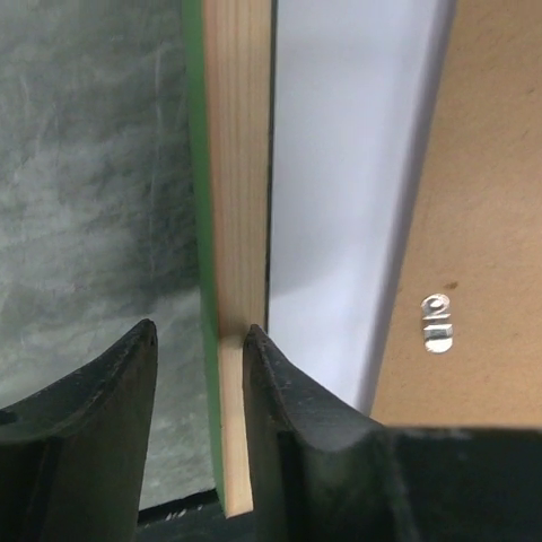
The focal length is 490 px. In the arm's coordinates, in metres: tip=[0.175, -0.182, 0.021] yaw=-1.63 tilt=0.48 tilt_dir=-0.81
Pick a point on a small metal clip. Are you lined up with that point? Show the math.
Small metal clip: at (435, 305)
Spot straight below the gripper: (185, 302)
Error right in the image ≈ 0.097 m
Error up in the image ≈ -0.016 m
Image right, in the arm's axes = (cos(yaw), sin(yaw)) = (cos(-1.63), sin(-1.63)) = (-0.059, -0.998)
Image up, in the arm's axes = (-sin(yaw), cos(yaw)) = (0.998, -0.059)
Move = error right · image right + error up · image up = 0.097 · (-0.059, -0.998) + (-0.016) · (0.998, -0.059) = (-0.022, -0.096) m
New position = tip + move = (0.175, -0.182) + (-0.022, -0.096) = (0.153, -0.278) m
Length of the move = √((-0.022)² + (-0.096)²) = 0.098 m
Lined up (within 0.02 m)? 0.098 ≥ 0.02, so no
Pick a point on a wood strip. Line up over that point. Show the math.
Wood strip: at (236, 33)
Spot straight below the gripper: (185, 302)
Error right in the image ≈ 0.009 m
Error up in the image ≈ 0.082 m
Image right, in the arm's axes = (cos(yaw), sin(yaw)) = (cos(-1.63), sin(-1.63)) = (-0.059, -0.998)
Image up, in the arm's axes = (-sin(yaw), cos(yaw)) = (0.998, -0.059)
Move = error right · image right + error up · image up = 0.009 · (-0.059, -0.998) + 0.082 · (0.998, -0.059) = (0.081, -0.014) m
New position = tip + move = (0.175, -0.182) + (0.081, -0.014) = (0.256, -0.196) m
Length of the move = √(0.081² + (-0.014)²) = 0.082 m
Already lined up (within 0.02 m)? 0.082 ≥ 0.02, so no
